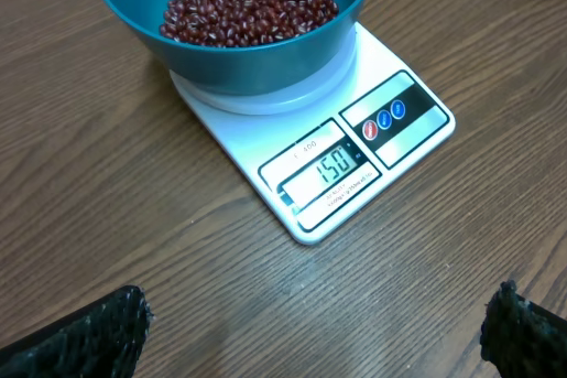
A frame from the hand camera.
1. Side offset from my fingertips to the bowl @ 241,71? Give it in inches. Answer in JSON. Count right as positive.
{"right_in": -1.7}
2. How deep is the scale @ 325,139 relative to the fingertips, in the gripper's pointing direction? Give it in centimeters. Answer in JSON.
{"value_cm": 16.8}
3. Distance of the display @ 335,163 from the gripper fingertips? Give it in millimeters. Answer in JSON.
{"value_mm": 159}
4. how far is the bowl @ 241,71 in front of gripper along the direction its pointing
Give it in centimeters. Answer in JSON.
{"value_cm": 13.1}
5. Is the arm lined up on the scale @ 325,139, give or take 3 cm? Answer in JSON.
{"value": true}
